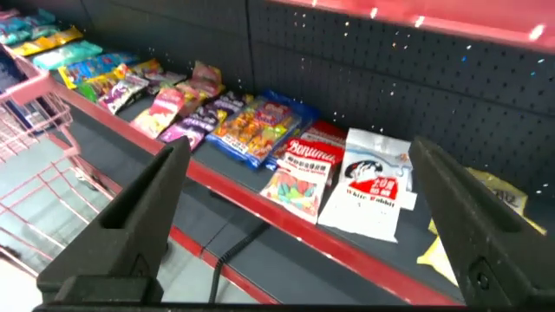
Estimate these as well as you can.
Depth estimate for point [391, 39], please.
Roughly 53.3 cm
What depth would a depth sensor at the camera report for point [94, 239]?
Roughly 7.5 cm
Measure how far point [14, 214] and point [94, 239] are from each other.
Roughly 149.5 cm
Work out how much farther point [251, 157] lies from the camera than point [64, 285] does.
Roughly 55.1 cm
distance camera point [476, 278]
Roughly 8.3 cm
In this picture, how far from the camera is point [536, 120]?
Roughly 49.1 cm
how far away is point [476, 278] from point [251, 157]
Roughly 54.6 cm
